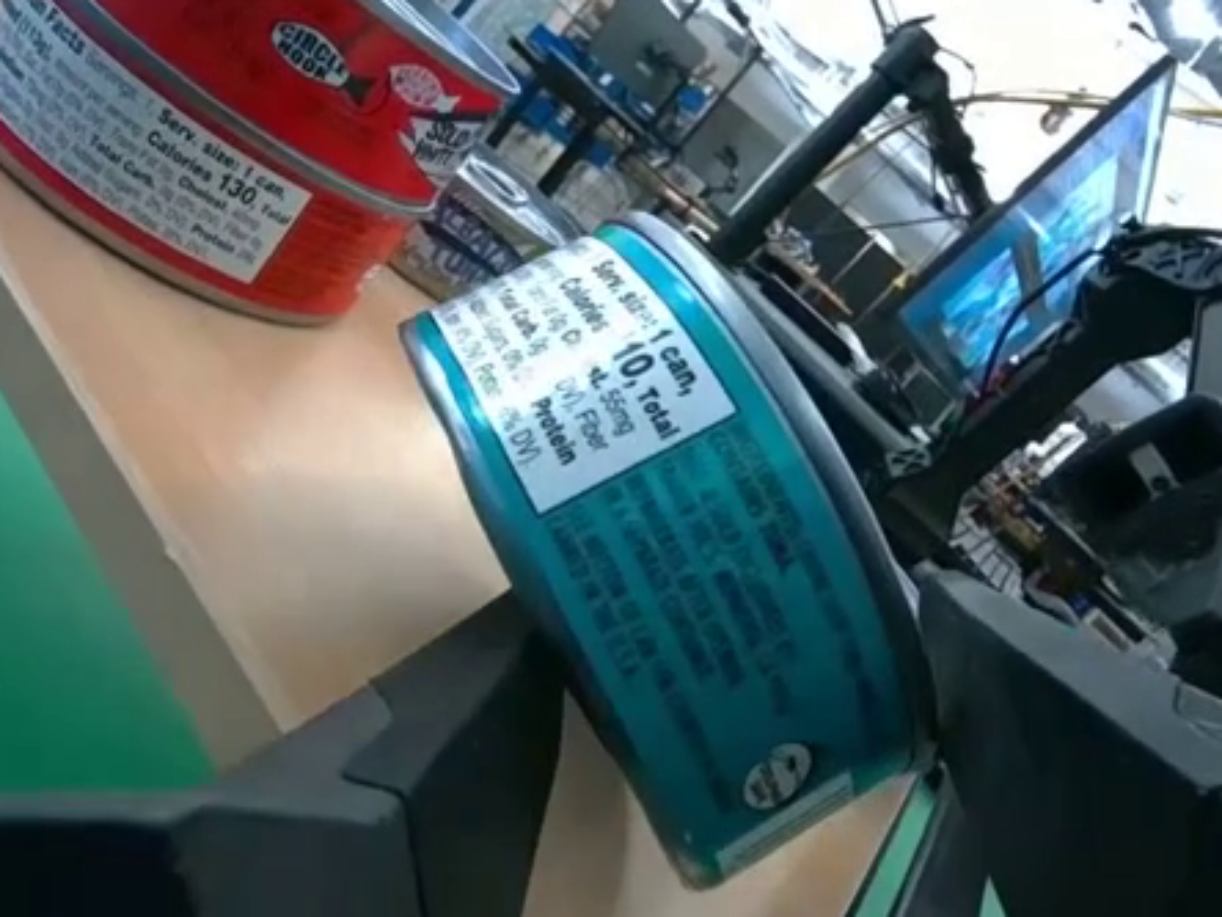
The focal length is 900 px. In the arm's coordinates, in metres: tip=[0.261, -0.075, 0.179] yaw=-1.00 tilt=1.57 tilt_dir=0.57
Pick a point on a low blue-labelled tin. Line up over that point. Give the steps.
Low blue-labelled tin: pixel (672, 510)
Going straight down, the gripper lands at: (500, 817)
Gap right in the image: about -0.020 m (measured in the arm's xy plane; from this camera angle, the point appears right of the landing spot)
Gap up in the image: about -0.014 m (measured in the arm's xy plane; from this camera angle, the point appears above the landing spot)
Image right, in the arm's axes = (cos(yaw), sin(yaw)) = (cos(-1.00), sin(-1.00)) = (0.540, -0.841)
Image up, in the arm's axes = (-sin(yaw), cos(yaw)) = (0.841, 0.540)
Move = gap right * image right + gap up * image up = -0.020 * (0.540, -0.841) + (-0.014) * (0.841, 0.540) = (-0.023, 0.009) m
Goal = tip + move = (0.261, -0.075) + (-0.023, 0.009) = (0.238, -0.066) m
Length of the move = sqrt((-0.023)^2 + 0.009^2) = 0.025 m
Already lined up (within 0.02 m)? 0.025 >= 0.02, so no
